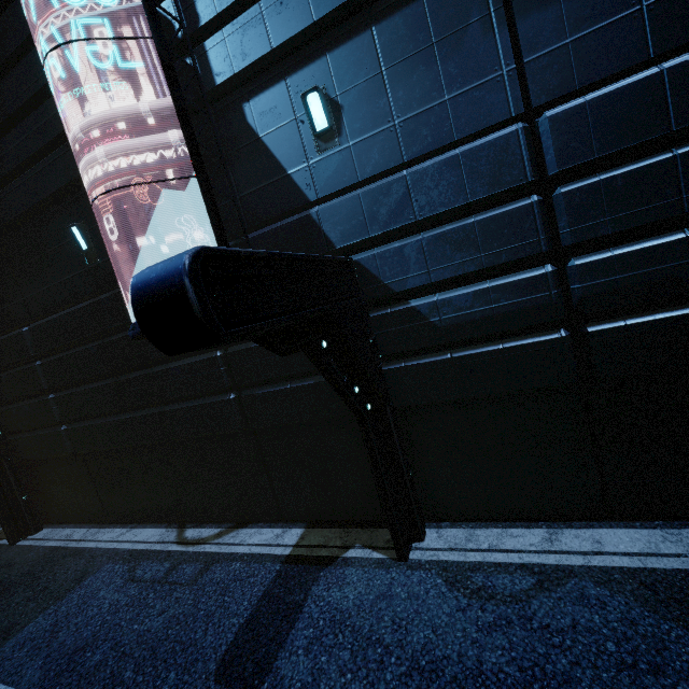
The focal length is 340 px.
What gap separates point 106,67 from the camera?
6.49 m

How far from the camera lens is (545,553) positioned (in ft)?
16.5

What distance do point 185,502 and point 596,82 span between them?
1096 cm

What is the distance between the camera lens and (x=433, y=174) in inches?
194

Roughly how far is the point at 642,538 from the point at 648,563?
454 millimetres

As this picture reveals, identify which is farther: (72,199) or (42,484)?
(42,484)

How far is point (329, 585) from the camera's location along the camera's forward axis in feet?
18.2

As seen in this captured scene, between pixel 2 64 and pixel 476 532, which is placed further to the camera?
pixel 2 64

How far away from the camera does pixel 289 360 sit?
6.41 meters

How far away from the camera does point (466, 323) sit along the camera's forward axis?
204 inches

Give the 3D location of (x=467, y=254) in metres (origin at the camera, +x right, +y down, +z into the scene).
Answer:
(1.79, -1.30, 4.99)

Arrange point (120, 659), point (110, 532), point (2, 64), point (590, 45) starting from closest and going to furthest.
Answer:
point (590, 45) < point (120, 659) < point (2, 64) < point (110, 532)

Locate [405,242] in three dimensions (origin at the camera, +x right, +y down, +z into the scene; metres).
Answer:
(0.93, -1.56, 5.27)

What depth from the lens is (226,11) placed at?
5.51 meters

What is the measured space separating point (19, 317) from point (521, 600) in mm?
12788

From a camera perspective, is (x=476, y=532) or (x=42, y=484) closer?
(x=476, y=532)

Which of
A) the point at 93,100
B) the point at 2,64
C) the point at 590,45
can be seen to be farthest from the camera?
the point at 2,64

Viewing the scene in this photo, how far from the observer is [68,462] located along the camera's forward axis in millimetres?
9969

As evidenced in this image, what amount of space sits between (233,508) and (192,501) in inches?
48.3

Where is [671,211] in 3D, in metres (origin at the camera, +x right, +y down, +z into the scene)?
(3.91, -1.59, 4.12)

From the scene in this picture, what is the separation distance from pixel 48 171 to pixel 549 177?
32.2ft

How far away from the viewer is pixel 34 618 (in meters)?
6.71

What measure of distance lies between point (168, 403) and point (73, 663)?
4496 millimetres
